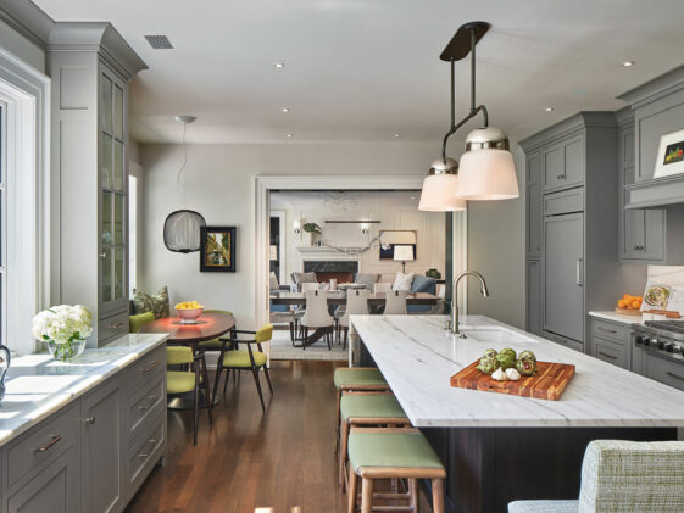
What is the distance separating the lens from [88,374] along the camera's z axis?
2254 mm

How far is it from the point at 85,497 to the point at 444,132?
182 inches

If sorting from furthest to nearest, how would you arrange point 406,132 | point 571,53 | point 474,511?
point 406,132, point 571,53, point 474,511

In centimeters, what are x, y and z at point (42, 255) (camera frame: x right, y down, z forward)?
(-162, -1, 272)

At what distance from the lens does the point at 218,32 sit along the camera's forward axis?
2.86 m

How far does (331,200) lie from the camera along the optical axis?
10935 millimetres

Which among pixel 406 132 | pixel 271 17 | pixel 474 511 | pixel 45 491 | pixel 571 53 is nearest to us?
pixel 45 491

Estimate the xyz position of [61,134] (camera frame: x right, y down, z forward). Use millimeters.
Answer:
(-1548, -673, 2776)

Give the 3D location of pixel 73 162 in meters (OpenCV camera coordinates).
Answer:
(-1.48, -0.52, 2.78)

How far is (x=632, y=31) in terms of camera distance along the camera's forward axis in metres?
2.93

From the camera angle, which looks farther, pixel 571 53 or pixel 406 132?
pixel 406 132

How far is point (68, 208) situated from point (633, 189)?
3.95m

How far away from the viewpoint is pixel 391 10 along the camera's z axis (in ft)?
8.62

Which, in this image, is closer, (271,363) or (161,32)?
(161,32)

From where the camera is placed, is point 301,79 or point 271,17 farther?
point 301,79

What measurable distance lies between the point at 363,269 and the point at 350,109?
262 inches

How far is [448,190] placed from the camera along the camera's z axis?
3.06 m

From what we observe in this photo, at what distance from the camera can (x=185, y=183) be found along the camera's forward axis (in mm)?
6062

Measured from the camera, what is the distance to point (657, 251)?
4213 millimetres

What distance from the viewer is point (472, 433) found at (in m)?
2.19

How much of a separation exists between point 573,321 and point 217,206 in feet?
12.9

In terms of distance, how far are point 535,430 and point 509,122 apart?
3686 mm

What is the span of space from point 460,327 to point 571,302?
1.81m
